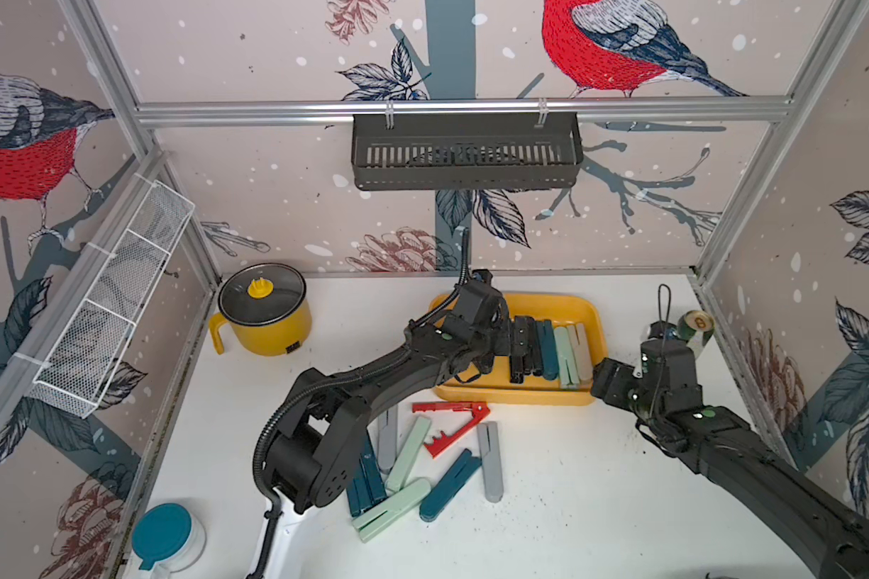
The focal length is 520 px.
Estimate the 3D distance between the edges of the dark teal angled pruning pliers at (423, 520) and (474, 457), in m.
0.137
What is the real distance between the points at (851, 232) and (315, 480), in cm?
86.9
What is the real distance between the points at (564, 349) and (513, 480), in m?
0.302
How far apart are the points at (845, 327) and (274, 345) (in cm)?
101.6
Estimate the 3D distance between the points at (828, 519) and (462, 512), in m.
0.532
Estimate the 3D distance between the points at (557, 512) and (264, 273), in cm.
72.7
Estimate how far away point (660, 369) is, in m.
0.675
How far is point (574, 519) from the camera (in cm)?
86.9
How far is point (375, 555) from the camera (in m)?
0.839
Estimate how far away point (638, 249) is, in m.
1.224
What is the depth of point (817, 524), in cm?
46.4
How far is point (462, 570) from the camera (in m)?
0.815
